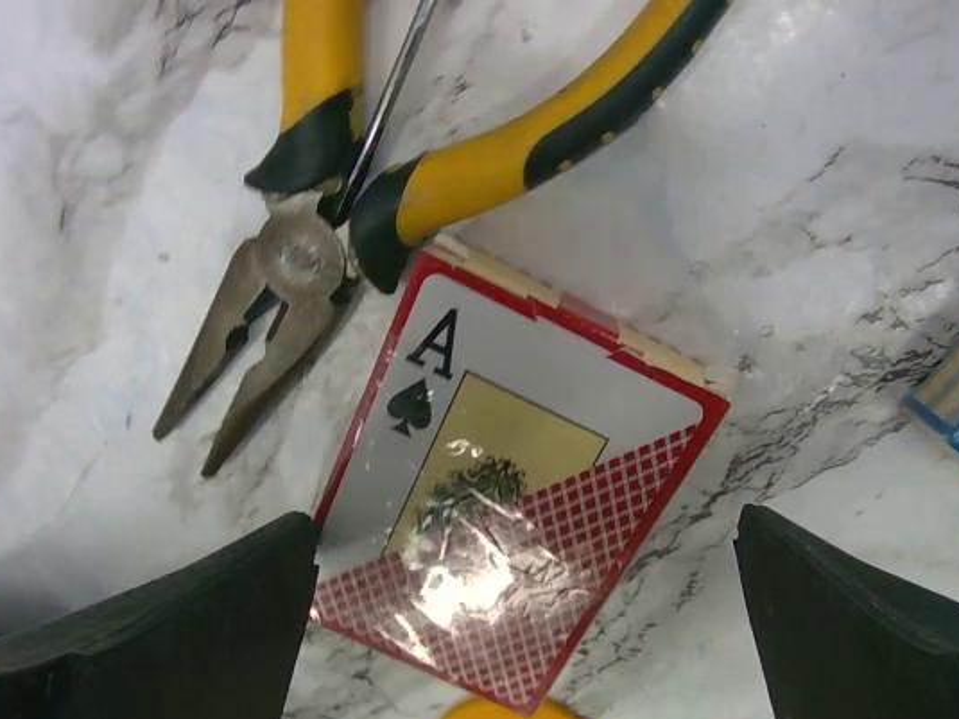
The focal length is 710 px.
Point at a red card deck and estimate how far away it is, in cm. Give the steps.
Pixel: (526, 434)
Edge pixels: (355, 416), (635, 550)
Size in the image = sqrt((635 - 355)^2 + (550 - 416)^2) = 310 px
Physical size: about 6.4 cm
Depth = focal length * physical size / size in the image = 710 * 6.4 / 310 = 14.7 cm
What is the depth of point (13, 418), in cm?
17.0
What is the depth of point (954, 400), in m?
0.138
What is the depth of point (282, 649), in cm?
12.6
